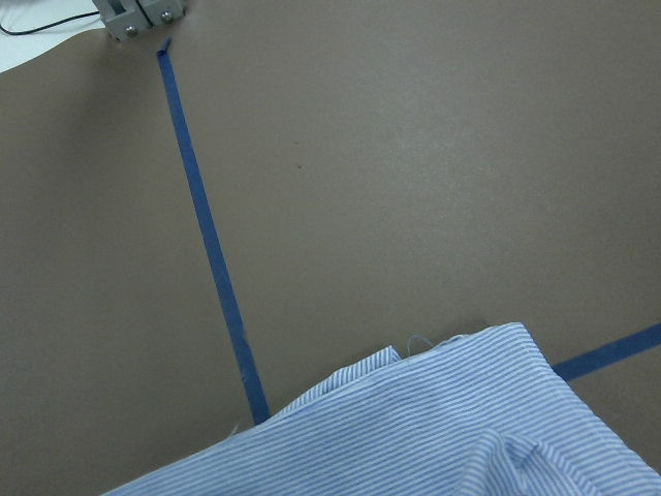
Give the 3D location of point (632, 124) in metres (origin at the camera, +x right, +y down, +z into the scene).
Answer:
(0.193, -0.078, 0.306)

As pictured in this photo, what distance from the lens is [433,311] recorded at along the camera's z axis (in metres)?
0.278

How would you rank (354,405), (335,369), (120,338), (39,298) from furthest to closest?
(39,298), (120,338), (335,369), (354,405)

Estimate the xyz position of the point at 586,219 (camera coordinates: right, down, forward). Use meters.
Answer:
(0.152, -0.016, 0.285)

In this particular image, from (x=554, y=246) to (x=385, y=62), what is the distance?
183mm

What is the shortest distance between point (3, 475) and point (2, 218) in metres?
0.184

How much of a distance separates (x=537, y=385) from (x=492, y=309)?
0.155ft

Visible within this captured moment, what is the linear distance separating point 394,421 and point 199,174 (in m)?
0.215

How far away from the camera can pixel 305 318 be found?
28.9cm

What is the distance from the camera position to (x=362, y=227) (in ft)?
1.010

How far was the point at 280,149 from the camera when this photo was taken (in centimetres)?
34.3

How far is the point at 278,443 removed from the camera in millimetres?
247

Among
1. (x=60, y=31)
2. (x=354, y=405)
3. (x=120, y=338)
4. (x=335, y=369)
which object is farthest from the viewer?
(x=60, y=31)

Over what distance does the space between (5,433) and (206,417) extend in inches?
5.09

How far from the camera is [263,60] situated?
0.381m

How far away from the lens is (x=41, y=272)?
1.095ft

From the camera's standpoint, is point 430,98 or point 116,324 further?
point 430,98

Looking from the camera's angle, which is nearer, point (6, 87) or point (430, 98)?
point (430, 98)

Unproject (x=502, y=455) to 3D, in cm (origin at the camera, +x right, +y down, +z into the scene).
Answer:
(8.5, 10.4, 23.7)

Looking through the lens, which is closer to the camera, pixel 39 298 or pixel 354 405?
pixel 354 405

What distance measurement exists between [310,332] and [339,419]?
5.5 cm

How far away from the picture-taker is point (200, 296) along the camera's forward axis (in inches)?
12.06

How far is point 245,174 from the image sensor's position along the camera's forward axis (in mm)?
340
